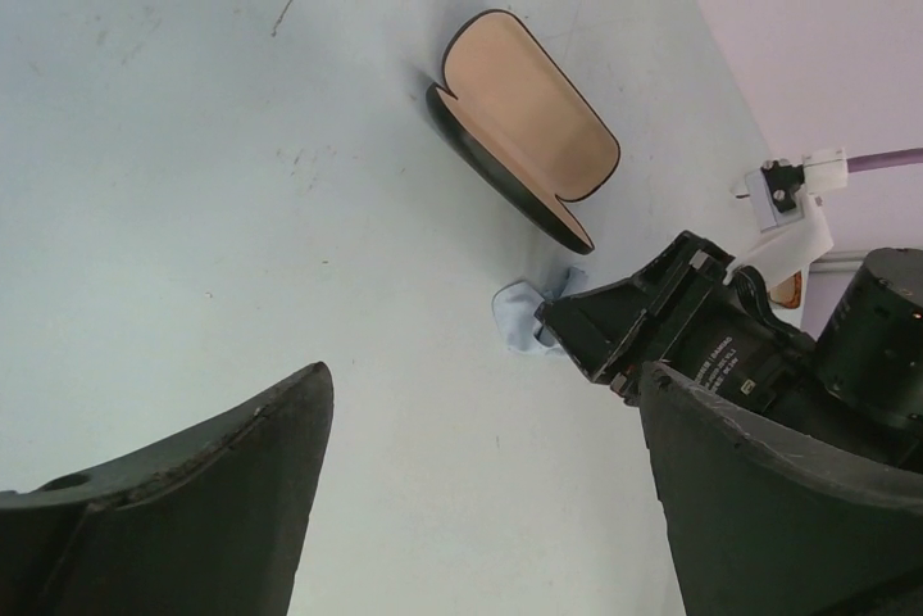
Prompt: In order to align with the light-blue cloth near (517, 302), should the arm translate left or right?
Response: right

Prompt: How far does the hand have to reach forward to get level with the light-blue cloth in centimetres? Leave out the unit.
Response: 17.7

